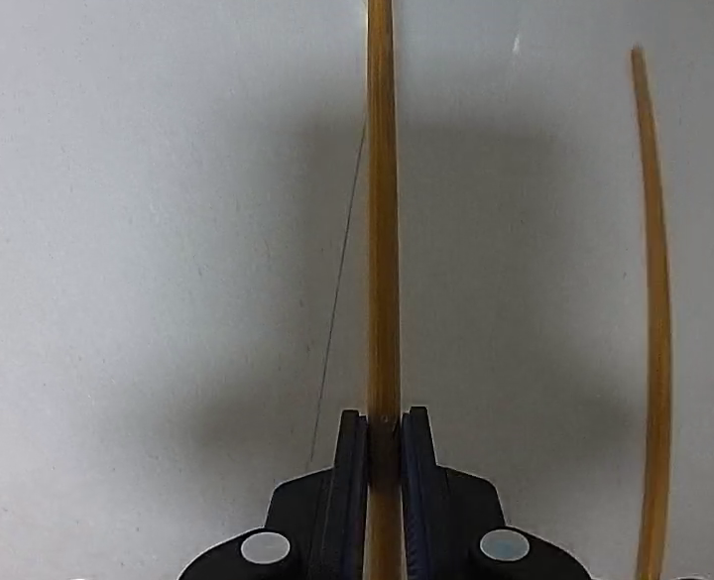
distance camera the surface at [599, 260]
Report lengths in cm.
Approximately 17.3 cm.
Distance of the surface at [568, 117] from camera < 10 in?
Yes.
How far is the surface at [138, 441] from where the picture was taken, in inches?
It's 6.1 in away.
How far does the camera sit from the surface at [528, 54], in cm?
Looks like 19.0 cm.
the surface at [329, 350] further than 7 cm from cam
Yes.
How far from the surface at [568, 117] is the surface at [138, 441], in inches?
It comes to 6.4 in.
